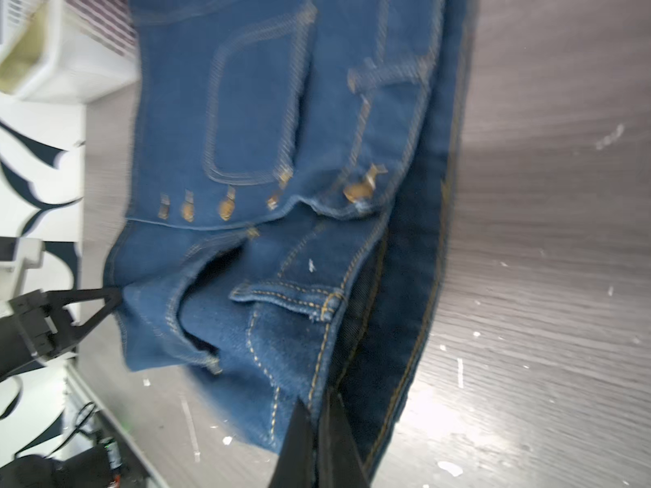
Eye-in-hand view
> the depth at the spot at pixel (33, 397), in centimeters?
57.4 centimeters
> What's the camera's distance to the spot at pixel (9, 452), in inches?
21.8 inches
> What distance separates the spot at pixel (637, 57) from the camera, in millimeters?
129 millimeters
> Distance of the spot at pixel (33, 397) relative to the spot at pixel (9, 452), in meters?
0.107 meters
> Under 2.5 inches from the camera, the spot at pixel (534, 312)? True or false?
False
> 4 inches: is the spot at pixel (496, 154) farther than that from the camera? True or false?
True
